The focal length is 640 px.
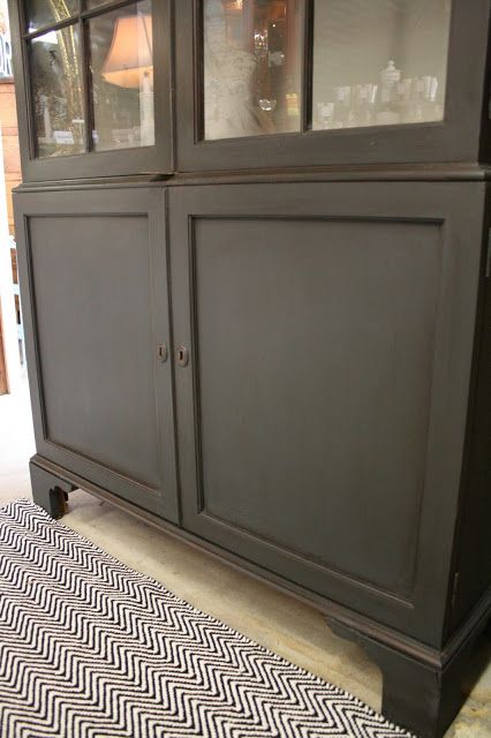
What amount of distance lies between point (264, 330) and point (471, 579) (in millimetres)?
603

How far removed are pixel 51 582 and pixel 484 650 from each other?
1.03 meters

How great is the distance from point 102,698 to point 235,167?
1053mm

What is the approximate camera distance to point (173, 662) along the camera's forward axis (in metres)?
1.34

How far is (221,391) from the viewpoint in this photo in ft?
4.46

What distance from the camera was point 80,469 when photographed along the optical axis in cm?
180

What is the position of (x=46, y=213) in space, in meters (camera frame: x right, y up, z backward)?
(-0.52, 0.40, -1.67)

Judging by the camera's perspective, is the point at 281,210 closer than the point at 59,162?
Yes

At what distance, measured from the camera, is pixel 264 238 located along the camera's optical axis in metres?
1.20

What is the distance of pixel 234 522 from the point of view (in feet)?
4.64

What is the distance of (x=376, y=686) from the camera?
4.18 feet

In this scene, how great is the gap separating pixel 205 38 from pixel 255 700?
50.6 inches

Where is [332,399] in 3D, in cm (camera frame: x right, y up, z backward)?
(16, -6, -117)

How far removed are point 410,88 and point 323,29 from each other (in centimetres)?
19

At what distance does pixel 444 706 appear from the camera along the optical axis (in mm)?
1132

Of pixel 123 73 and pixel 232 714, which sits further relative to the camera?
pixel 123 73

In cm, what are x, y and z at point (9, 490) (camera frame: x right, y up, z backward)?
(-78, -40, -211)

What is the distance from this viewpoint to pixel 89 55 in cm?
149

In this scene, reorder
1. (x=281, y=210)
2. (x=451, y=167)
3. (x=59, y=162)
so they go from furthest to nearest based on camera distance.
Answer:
1. (x=59, y=162)
2. (x=281, y=210)
3. (x=451, y=167)

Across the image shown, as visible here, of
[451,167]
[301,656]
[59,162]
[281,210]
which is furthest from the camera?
[59,162]

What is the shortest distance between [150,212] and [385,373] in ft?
2.10

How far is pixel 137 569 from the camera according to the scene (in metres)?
1.67

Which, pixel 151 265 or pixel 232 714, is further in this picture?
pixel 151 265
